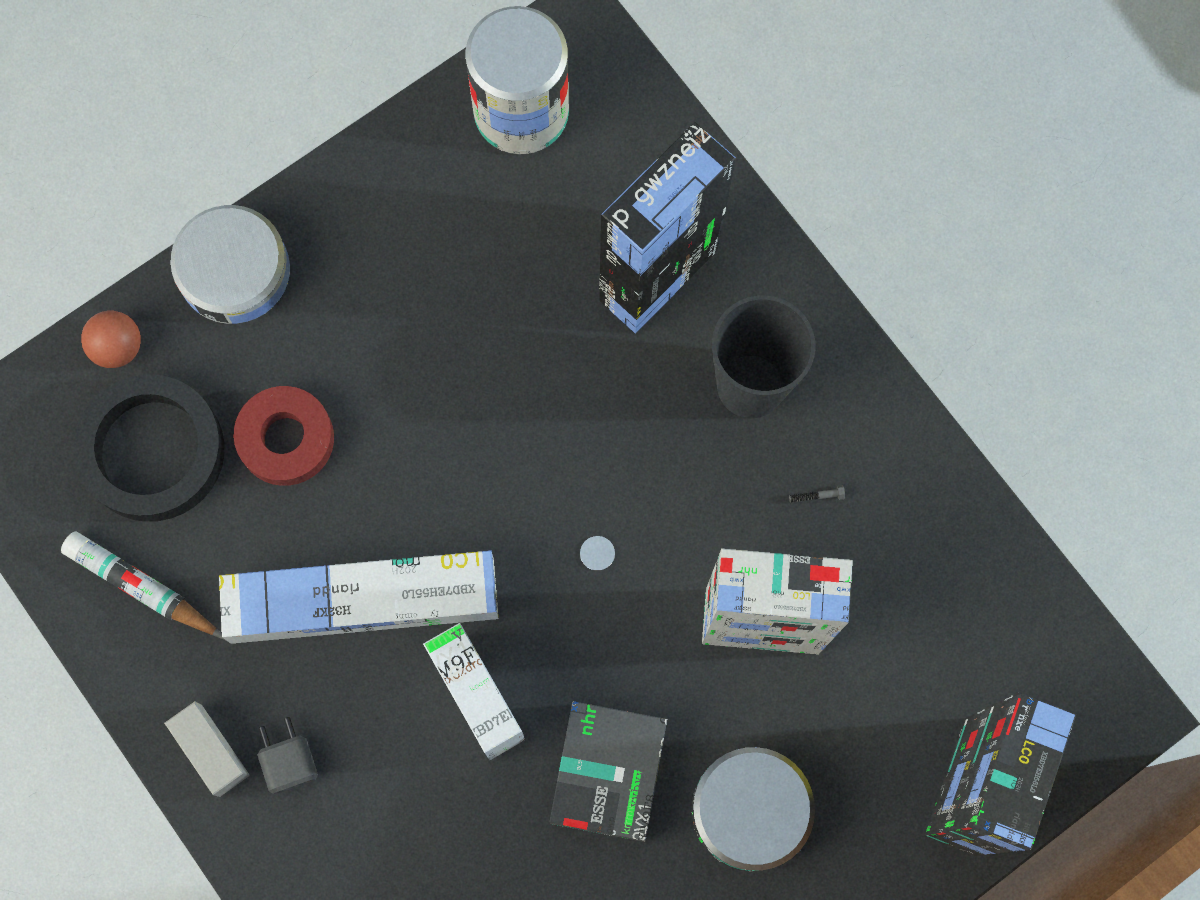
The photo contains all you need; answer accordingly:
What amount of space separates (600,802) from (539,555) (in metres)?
0.188

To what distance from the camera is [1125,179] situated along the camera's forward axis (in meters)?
2.434

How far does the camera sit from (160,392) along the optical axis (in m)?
1.409

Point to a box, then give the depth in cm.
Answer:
[1001,776], 119.7 cm

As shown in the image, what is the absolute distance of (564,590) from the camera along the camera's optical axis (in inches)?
55.19

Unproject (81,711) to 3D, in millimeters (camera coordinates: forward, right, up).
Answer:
(2270, -616, -311)

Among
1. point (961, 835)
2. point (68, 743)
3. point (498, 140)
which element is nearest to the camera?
point (961, 835)

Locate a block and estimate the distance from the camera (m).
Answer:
[207,749], 1.346 m

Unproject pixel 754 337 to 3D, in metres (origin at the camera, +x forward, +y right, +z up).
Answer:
(1.406, 0.114, 0.083)

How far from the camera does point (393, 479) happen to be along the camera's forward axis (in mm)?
1420

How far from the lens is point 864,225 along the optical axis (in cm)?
241.7

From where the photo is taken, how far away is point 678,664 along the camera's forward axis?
1390 millimetres

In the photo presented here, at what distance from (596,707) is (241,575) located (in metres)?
0.270

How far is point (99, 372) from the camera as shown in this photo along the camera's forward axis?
1437 mm

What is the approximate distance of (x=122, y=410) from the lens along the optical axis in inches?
56.08

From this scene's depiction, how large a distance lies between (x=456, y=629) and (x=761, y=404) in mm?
270

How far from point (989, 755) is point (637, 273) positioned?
0.398 meters

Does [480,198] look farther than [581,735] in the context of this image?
Yes

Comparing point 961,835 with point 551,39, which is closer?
point 961,835
